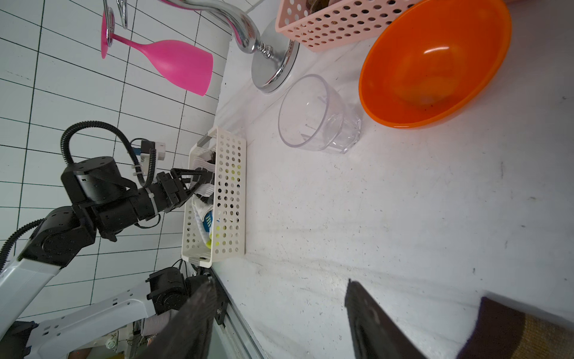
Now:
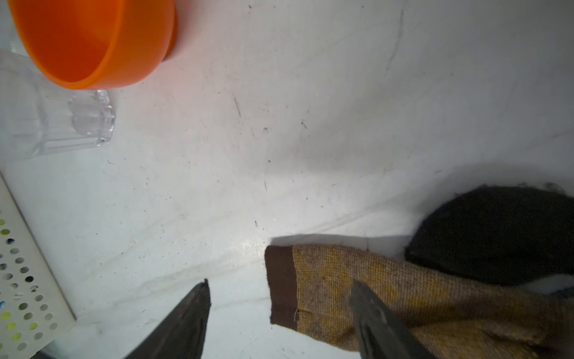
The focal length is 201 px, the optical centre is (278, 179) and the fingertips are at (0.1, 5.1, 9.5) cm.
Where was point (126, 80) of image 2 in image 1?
[419, 129]
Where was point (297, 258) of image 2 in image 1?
[531, 328]
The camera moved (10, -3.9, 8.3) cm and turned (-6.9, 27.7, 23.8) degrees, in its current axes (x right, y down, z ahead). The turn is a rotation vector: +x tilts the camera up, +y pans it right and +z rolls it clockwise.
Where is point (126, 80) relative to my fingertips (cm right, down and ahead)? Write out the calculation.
In image 1: (419, 129)
Lens distortion: small
Without the rotation = (419, 129) rotated by (6.9, -27.7, -23.8) degrees = (278, 84)
Disparity in x = 278 − 126 = 152 px
Pixels from centre = 278 − 278 = 0 px
Depth = (focal length × move right − pixels from centre × move ahead) / disparity = (201 × 10 − 0 × 8.3) / 152 = (2010 − 0) / 152 = 2010 / 152 = 13.2 cm
Right of the camera ≈ -10.0 cm
Down from the camera ≈ -6.1 cm
Offset = (right, down, depth) − fingertips = (-10.0, -6.1, 13.2) − (0.1, 5.1, 9.5) = (-10.1, -11.2, 3.7) cm
Between the fingers? no
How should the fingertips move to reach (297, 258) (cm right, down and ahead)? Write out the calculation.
In image 1: (531, 328)
Lens distortion: small
Without the rotation = (531, 328) rotated by (6.9, -27.7, -23.8) degrees = (381, 196)
Disparity in x = 381 − 297 = 84 px
Pixels from centre = 381 − 278 = 103 px
Depth = (focal length × move right − pixels from centre × move ahead) / disparity = (201 × 10 − 103 × 8.3) / 84 = (2010 − 854.9) / 84 = 1155.1 / 84 = 13.8 cm
Right of the camera ≈ 1.3 cm
Down from the camera ≈ 5.1 cm
Offset = (right, down, depth) − fingertips = (1.3, 5.1, 13.8) − (0.1, 5.1, 9.5) = (1.2, 0.0, 4.3) cm
Between the fingers? no
